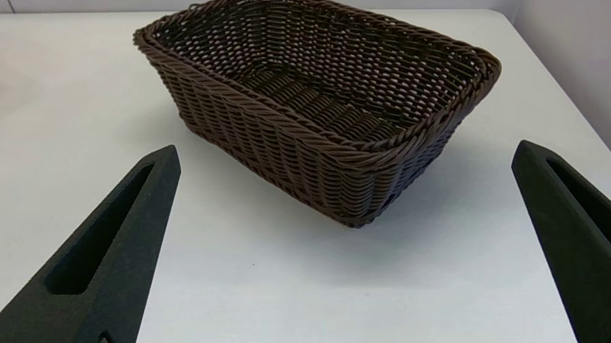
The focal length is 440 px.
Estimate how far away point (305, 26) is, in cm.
53.0
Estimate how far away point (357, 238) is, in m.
0.39
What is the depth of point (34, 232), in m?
0.40
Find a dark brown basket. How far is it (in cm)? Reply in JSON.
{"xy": [329, 90], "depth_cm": 54.6}
